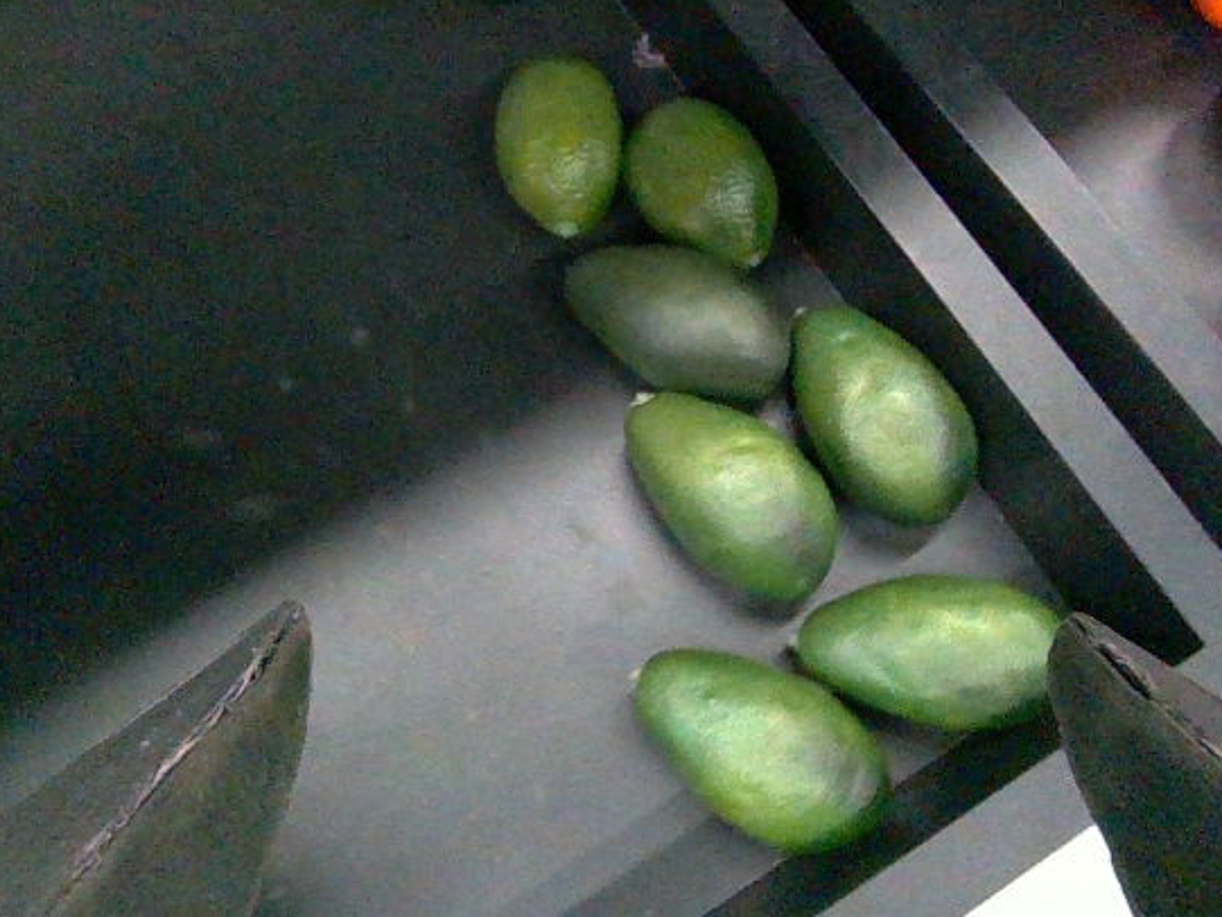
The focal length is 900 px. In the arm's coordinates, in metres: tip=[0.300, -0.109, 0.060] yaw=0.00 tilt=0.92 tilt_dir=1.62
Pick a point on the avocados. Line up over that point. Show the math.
Avocados: pixel (735, 493)
Spot straight below the gripper: (657, 764)
Gap right in the picture ≈ 0.028 m
Gap up in the picture ≈ 0.090 m
Picture right, in the arm's axes = (cos(yaw), sin(yaw)) = (cos(0.00), sin(0.00)) = (1.000, 0.000)
Picture up, in the arm's axes = (-sin(yaw), cos(yaw)) = (0.000, 1.000)
Move = gap right × picture right + gap up × picture up = 0.028 × (1.000, 0.000) + 0.090 × (0.000, 1.000) = (0.028, 0.090) m
New position = tip + move = (0.300, -0.109) + (0.028, 0.090) = (0.328, -0.019) m
Distance to move = √(0.028² + 0.090²) = 0.094 m
Already lined up (within 0.02 m)? 0.094 ≥ 0.02, so no
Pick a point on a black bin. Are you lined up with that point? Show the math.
Black bin: pixel (156, 226)
Spot straight below the gripper: (657, 764)
Gap right in the picture ≈ -0.231 m
Gap up in the picture ≈ 0.229 m
Picture right, in the arm's axes = (cos(yaw), sin(yaw)) = (cos(0.00), sin(0.00)) = (1.000, 0.000)
Picture up, in the arm's axes = (-sin(yaw), cos(yaw)) = (0.000, 1.000)
Move = gap right × picture right + gap up × picture up = -0.231 × (1.000, 0.000) + 0.229 × (0.000, 1.000) = (-0.231, 0.229) m
New position = tip + move = (0.300, -0.109) + (-0.231, 0.229) = (0.069, 0.120) m
Distance to move = √((-0.231)² + 0.229²) = 0.325 m
Lined up (within 0.02 m)? 0.325 ≥ 0.02, so no
